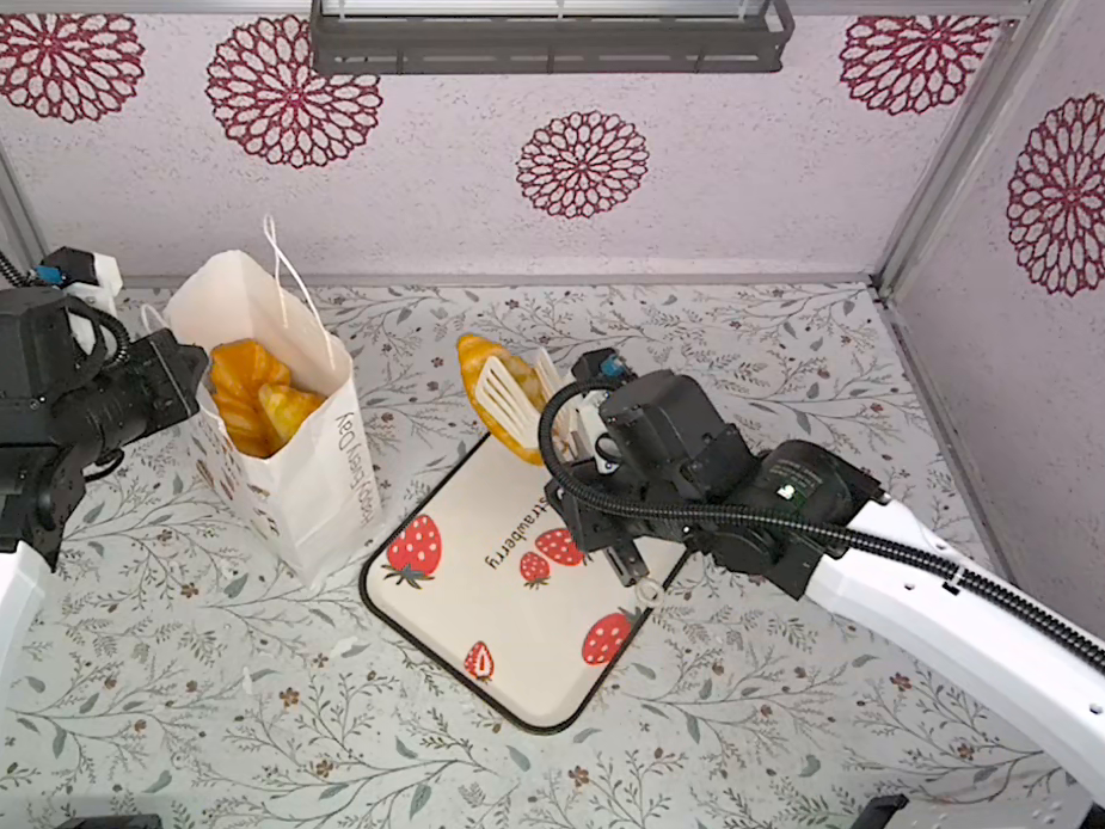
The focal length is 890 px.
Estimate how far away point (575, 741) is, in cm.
85.3
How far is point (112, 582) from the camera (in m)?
0.959
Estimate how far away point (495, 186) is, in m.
1.180
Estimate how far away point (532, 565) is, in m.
0.968
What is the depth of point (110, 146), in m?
1.113
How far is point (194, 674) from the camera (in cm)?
89.5
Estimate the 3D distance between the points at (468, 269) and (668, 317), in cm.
28.6
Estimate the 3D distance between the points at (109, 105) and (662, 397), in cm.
80.9
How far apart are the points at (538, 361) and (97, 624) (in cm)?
53.5
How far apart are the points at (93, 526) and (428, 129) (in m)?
0.615
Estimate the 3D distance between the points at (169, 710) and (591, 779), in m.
0.413
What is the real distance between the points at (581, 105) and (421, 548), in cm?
56.3
